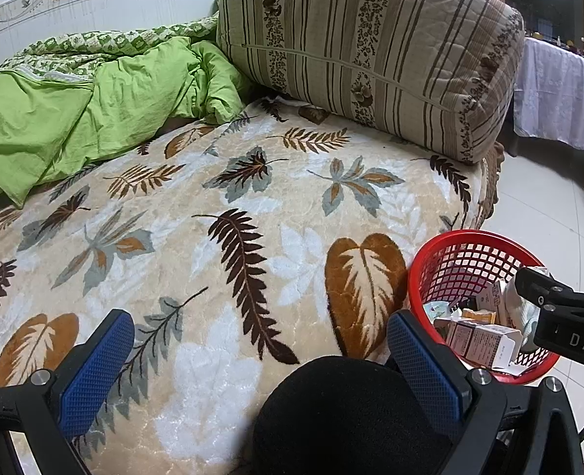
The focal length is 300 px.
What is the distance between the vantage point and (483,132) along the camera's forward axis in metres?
0.410

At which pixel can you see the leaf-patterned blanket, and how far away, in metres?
[184,212], 0.408 metres

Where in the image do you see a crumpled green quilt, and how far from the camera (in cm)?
(33,124), 44.9 cm

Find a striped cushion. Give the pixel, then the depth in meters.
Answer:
[365,56], 0.507 meters

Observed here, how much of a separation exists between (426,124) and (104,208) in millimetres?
584

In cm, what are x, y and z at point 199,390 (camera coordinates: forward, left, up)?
(21.4, 7.2, -12.6)

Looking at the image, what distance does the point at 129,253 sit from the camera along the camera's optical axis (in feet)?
1.127

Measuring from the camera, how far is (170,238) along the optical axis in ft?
1.191

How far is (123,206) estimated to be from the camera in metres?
0.426

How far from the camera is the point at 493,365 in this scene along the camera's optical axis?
0.213 m

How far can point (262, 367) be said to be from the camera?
0.777 feet

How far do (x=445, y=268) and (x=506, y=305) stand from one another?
0.098 m

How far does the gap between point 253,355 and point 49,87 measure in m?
0.757

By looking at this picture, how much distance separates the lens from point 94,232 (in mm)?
380

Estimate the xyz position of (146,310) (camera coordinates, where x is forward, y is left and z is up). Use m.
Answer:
(0.272, 0.145, -0.075)

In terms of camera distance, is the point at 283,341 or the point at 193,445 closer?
the point at 193,445

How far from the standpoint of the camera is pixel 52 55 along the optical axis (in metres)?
0.530

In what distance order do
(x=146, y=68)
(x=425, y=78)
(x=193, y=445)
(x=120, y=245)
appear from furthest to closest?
1. (x=146, y=68)
2. (x=425, y=78)
3. (x=120, y=245)
4. (x=193, y=445)

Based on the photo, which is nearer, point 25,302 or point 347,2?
point 25,302

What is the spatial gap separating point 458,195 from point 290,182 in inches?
10.93
